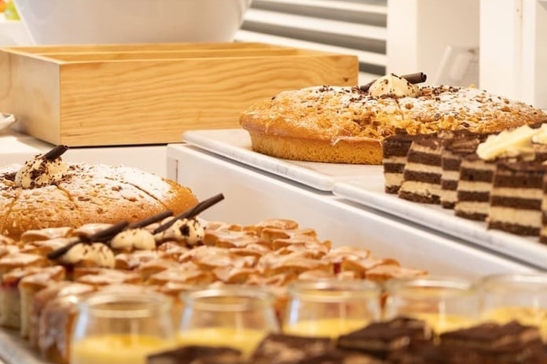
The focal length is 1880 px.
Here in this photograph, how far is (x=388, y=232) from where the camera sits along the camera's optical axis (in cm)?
267

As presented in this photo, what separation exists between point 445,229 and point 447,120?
0.68 m

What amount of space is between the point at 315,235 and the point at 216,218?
781mm

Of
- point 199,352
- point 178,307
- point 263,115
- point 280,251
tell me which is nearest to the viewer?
point 199,352

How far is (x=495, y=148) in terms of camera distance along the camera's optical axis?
2.46 metres

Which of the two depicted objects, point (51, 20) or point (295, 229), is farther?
point (51, 20)

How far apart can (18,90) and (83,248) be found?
1874 millimetres

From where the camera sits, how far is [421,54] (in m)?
5.04

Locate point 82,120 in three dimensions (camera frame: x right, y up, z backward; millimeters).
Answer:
(-405, 130, -3976)

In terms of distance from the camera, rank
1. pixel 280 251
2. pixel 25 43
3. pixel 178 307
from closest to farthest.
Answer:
pixel 178 307 → pixel 280 251 → pixel 25 43

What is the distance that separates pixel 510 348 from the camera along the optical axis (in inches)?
68.4

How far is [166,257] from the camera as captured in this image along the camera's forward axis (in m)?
2.51

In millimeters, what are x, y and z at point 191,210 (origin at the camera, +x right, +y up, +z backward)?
(-119, -41, -2729)

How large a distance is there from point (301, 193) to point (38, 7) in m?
2.01

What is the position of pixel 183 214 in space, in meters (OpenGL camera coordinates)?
(-0.13, -0.05, -2.75)

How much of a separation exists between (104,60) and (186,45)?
2.15 ft

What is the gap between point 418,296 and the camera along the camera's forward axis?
194 centimetres

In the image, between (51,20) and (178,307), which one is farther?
(51,20)

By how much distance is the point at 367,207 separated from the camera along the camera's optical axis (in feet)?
9.40

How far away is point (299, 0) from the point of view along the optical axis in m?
6.01

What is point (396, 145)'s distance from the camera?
2.74m

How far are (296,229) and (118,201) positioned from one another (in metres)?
0.42

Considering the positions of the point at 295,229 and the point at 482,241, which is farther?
the point at 295,229
